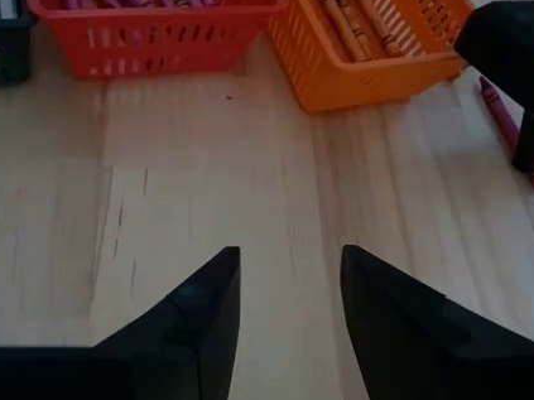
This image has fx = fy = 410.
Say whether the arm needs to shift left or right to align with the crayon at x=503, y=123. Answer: right
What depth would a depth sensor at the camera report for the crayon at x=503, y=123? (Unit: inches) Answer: roughly 11.1 in
